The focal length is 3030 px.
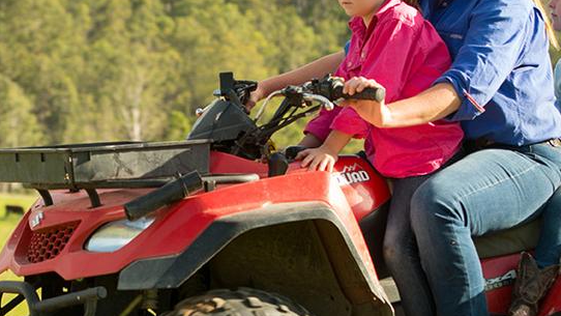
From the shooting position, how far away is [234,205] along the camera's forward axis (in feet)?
32.2

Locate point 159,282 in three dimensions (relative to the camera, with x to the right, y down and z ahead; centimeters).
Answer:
(-38, 39, 945)

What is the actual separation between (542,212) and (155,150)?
183 cm

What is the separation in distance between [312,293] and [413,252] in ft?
1.26

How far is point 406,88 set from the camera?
10898mm

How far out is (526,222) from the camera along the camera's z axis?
445 inches

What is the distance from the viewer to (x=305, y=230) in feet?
34.1

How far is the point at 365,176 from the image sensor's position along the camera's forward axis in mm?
10854

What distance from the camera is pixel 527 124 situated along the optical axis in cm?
1116

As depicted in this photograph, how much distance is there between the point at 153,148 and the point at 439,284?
3.79ft

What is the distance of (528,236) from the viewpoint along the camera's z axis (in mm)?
11315

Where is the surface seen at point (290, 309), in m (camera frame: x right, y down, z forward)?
(0.03, 0.50, 9.96)

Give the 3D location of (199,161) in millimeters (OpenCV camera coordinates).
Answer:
(-278, 11, 10390)

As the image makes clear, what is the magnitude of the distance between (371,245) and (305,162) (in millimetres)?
566

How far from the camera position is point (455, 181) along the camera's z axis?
10535mm

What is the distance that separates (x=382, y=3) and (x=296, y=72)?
1456 millimetres

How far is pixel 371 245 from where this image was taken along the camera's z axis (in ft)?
35.7

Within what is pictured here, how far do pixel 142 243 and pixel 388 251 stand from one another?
1.25 meters
